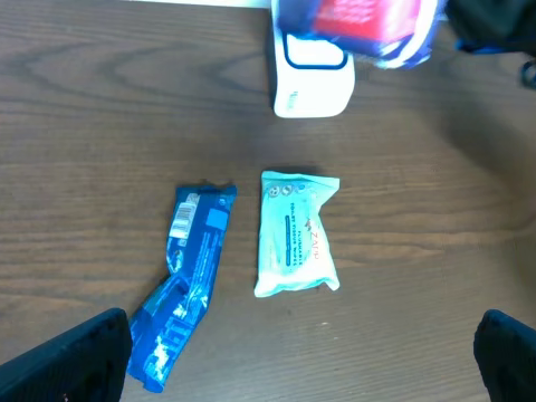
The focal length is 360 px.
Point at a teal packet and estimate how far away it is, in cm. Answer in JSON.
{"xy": [296, 267], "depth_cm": 34.2}
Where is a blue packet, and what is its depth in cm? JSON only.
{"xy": [165, 322], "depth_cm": 30.5}
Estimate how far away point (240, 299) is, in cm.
35.6
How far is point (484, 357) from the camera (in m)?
0.09
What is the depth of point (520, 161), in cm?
50.2
